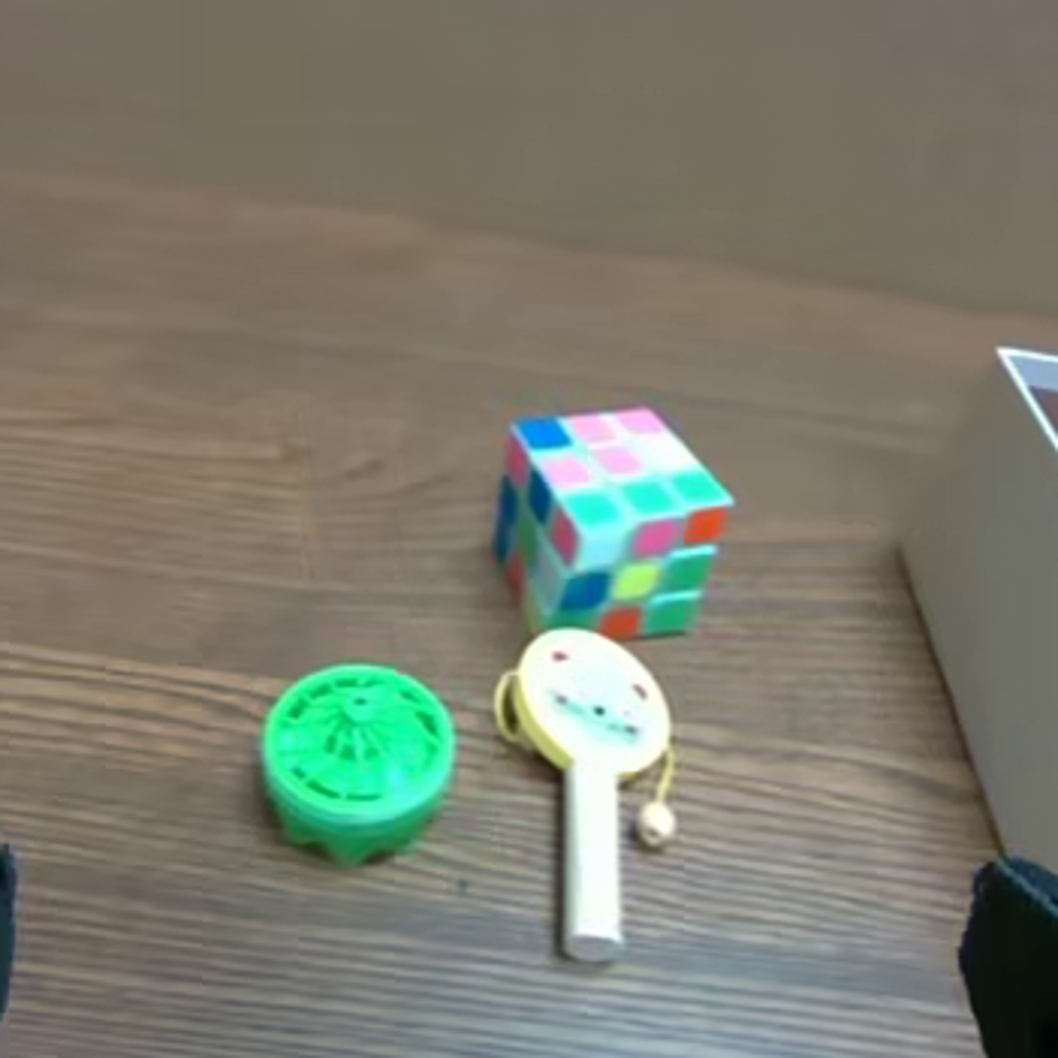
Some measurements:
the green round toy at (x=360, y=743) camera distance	0.264 meters
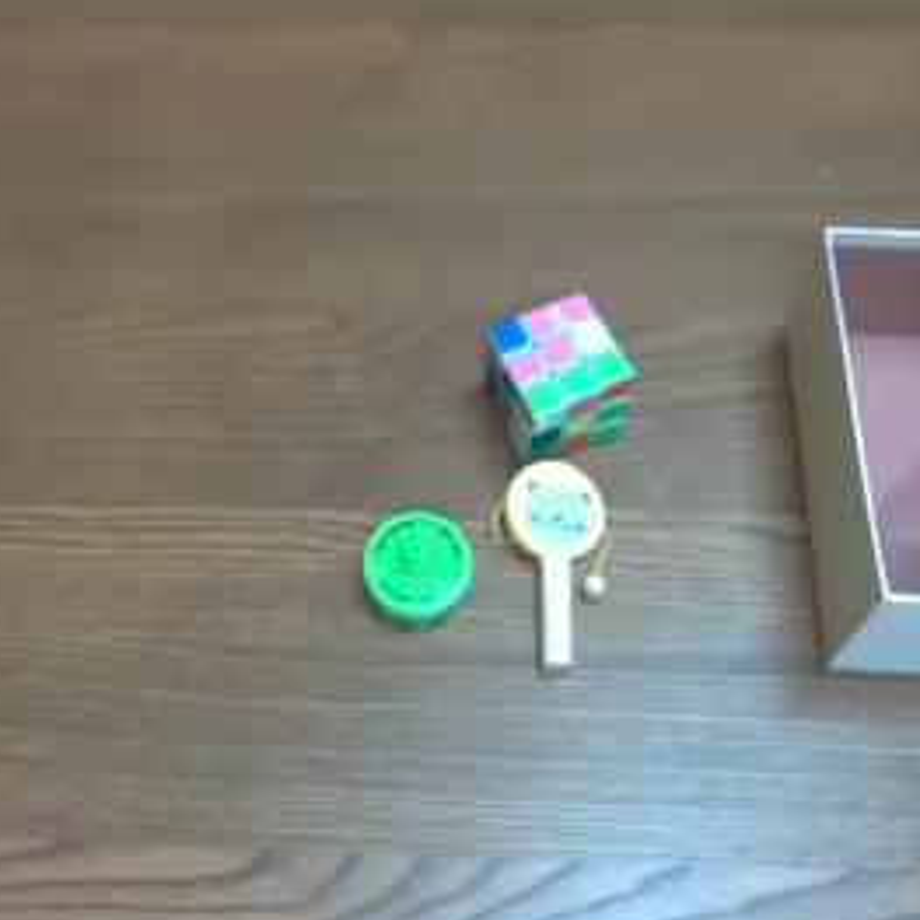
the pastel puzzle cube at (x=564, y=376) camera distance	0.558 meters
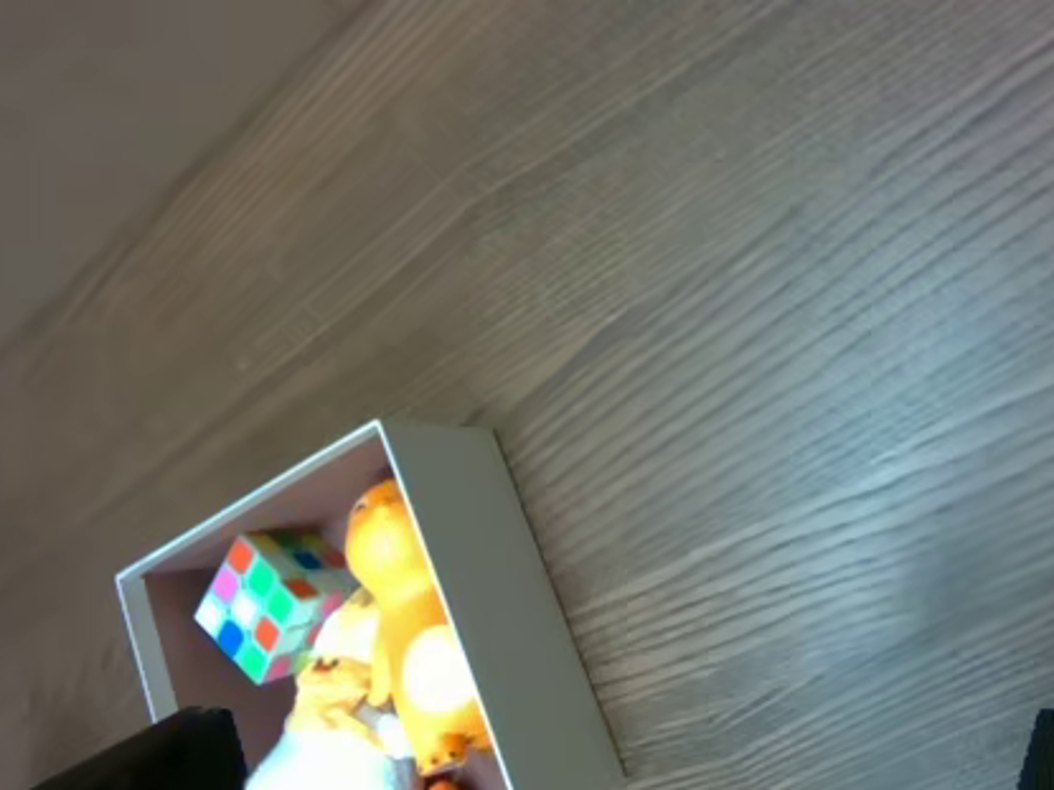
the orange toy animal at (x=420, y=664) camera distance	0.370 meters
